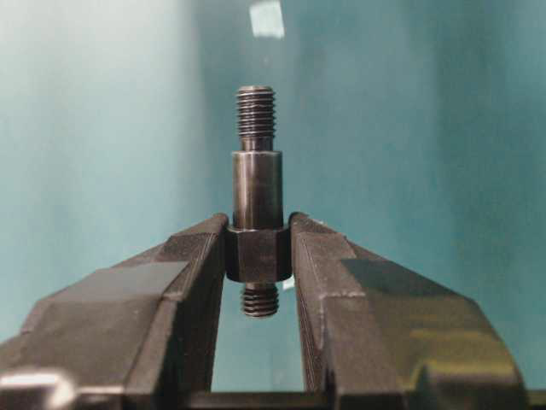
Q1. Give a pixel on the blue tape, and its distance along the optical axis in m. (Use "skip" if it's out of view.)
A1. skip

Q2. When you look at this photo, can you tell me which of the two, the point at <259, 272> or the point at <344, 166>, is positioned farther away from the camera that took it?
A2. Of the point at <259, 272> and the point at <344, 166>, the camera is farther from the point at <344, 166>.

Q3. Locate the shaft with one point. (Use "skip" if it's out of view.)
A3. <257, 183>

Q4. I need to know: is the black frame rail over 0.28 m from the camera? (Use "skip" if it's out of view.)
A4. skip

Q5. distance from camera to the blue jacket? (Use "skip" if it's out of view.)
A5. skip

